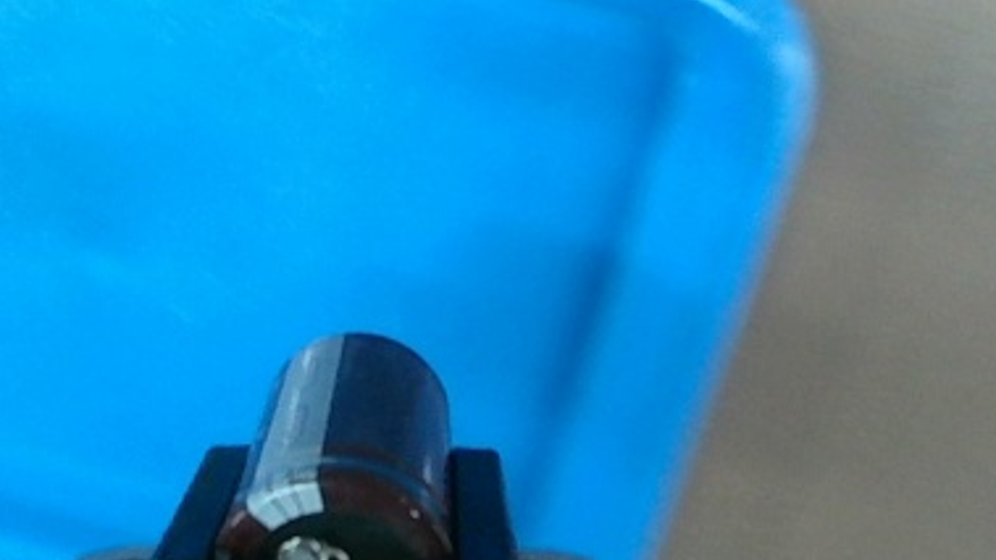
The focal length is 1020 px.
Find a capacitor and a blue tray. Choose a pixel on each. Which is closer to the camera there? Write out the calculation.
Capacitor: pixel (332, 556), depth ≈ 11.9 cm
Blue tray: pixel (17, 88), depth ≈ 28.6 cm
Depths: 11.9 < 28.6
Closer: capacitor
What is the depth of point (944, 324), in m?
0.28
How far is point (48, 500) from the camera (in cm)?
31.3
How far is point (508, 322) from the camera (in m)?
0.29
